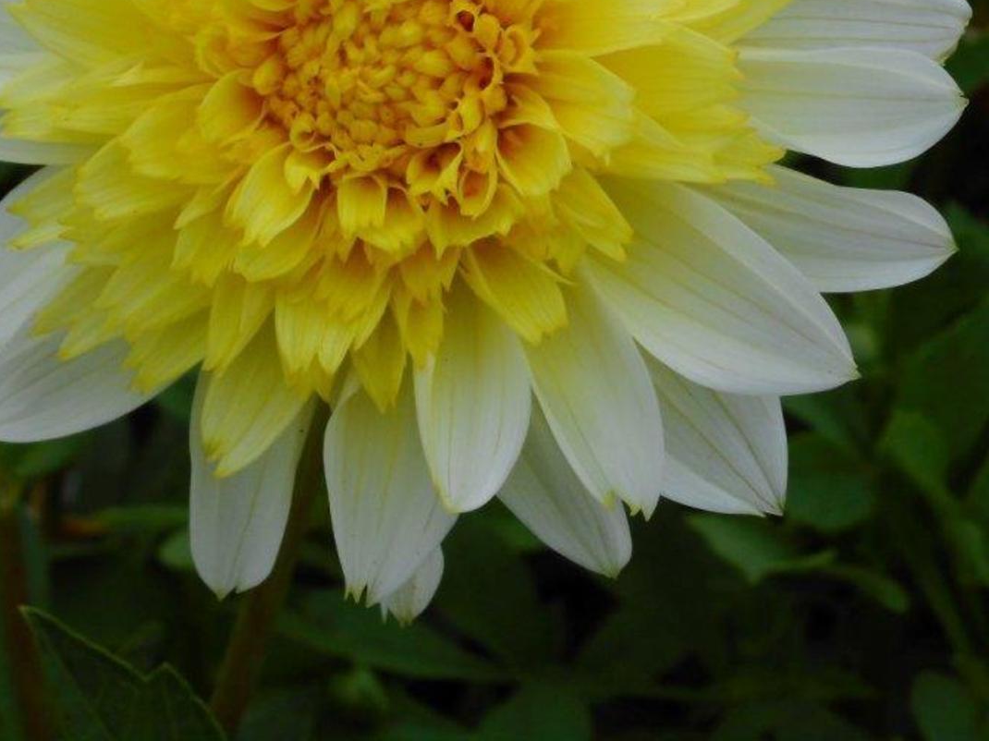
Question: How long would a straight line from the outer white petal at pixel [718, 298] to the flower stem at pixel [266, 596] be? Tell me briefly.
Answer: About 0.053 m.

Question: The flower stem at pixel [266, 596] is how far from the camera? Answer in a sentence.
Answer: The depth is 0.245 m.

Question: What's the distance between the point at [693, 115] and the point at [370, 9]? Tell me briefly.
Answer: Somewhere around 0.030 m.

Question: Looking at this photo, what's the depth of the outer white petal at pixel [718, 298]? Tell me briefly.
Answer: 0.226 m.

